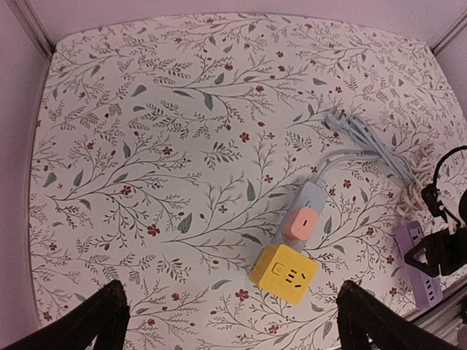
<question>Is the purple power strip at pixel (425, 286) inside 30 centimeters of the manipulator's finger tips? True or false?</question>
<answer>false</answer>
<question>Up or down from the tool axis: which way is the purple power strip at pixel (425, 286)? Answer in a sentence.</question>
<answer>For pointing at the purple power strip at pixel (425, 286), the required vertical shift in the gripper frame is down.</answer>
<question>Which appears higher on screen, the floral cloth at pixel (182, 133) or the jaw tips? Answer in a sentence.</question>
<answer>In the photo, the floral cloth at pixel (182, 133) appears higher than the jaw tips.</answer>
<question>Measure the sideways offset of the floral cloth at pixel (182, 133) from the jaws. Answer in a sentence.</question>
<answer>Centering the tool tip on the floral cloth at pixel (182, 133) calls for a sideways translation of 81 millimeters left.</answer>
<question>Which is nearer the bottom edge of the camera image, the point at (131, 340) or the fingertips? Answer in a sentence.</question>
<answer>The point at (131, 340) is closer to the bottom edge than the fingertips.</answer>
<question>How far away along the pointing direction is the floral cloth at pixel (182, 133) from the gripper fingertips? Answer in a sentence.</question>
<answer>The forward distance from the fingertips along the gripper's pointing direction to the floral cloth at pixel (182, 133) is 327 millimeters.</answer>
